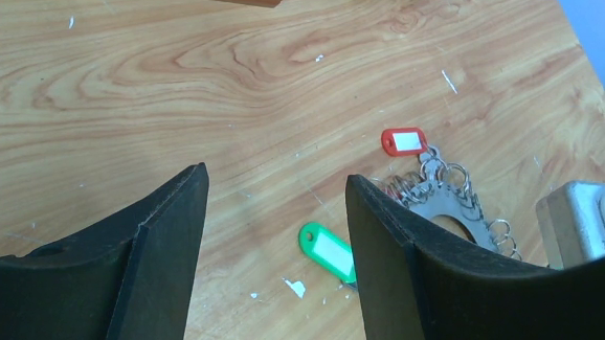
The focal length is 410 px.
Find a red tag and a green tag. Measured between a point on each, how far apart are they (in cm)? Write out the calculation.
Red tag: at (399, 140), depth ≈ 31.7 cm
Green tag: at (317, 242), depth ≈ 24.8 cm
Offset across the image ≈ 9.2 cm
Depth offset = 31.7 - 24.8 = 6.9 cm
Straight-line distance = sqrt(offset across the image^2 + depth offset^2) = sqrt(9.2^2 + 6.9^2) = 11.5 cm
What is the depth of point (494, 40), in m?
0.463
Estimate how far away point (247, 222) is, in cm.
23.2
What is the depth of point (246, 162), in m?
0.243
